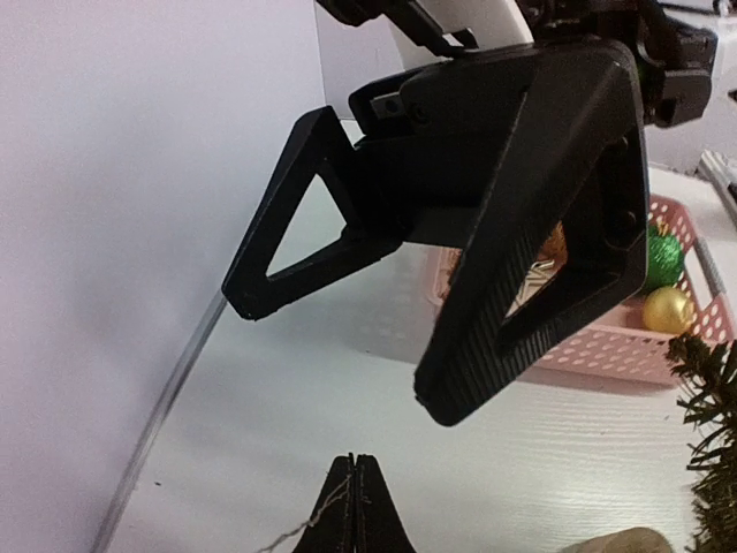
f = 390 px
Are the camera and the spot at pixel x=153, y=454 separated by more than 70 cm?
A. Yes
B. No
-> B
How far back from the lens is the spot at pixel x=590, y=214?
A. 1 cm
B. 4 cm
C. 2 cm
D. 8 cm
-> D
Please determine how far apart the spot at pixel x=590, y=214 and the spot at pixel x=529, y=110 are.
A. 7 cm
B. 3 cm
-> B
